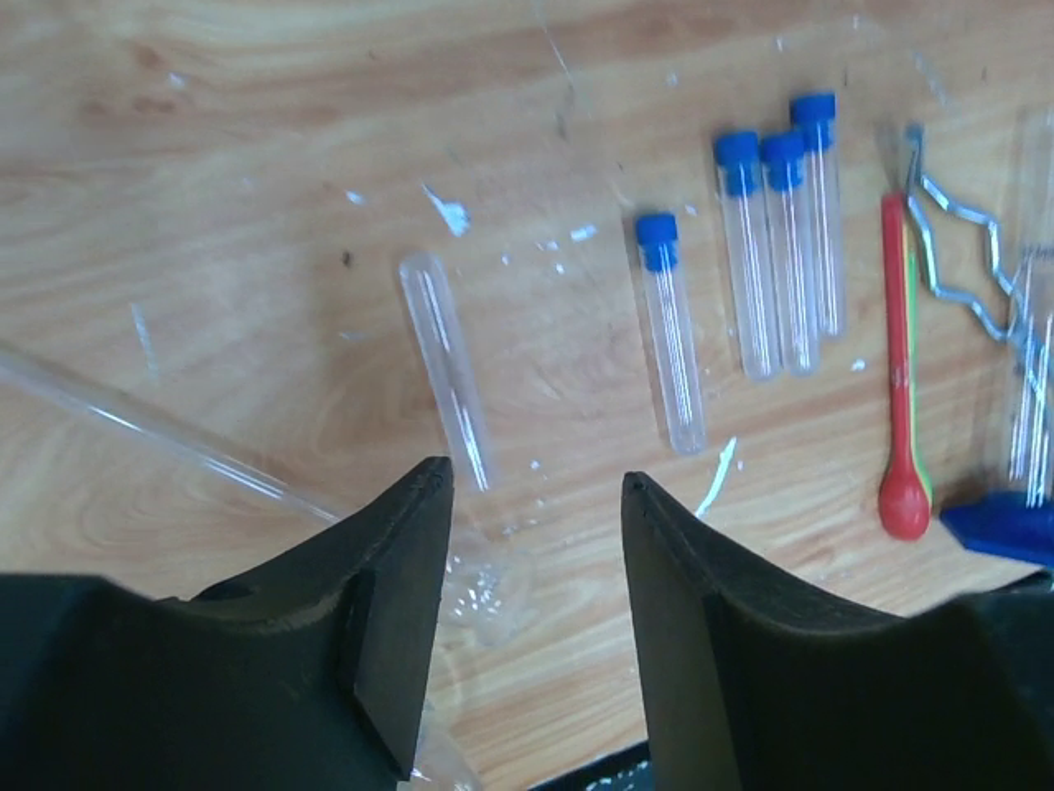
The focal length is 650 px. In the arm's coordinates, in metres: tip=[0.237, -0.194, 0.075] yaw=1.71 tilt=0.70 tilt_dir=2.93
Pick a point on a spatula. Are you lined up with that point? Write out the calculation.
Spatula: at (898, 363)
Going straight down, the gripper lands at: (482, 412)
Offset right in the image ~ 0.166 m
Offset up in the image ~ 0.013 m
Image right, in the arm's axes = (cos(yaw), sin(yaw)) = (cos(1.71), sin(1.71)) = (-0.139, 0.990)
Image up, in the arm's axes = (-sin(yaw), cos(yaw)) = (-0.990, -0.139)
Move = offset right * image right + offset up * image up = 0.166 * (-0.139, 0.990) + 0.013 * (-0.990, -0.139) = (-0.036, 0.163) m
Target = tip + move = (0.237, -0.194) + (-0.036, 0.163) = (0.201, -0.031) m
Distance to move = sqrt((-0.036)**2 + 0.163**2) = 0.167 m
Lined up (within 0.02 m)? 0.167 >= 0.02, so no
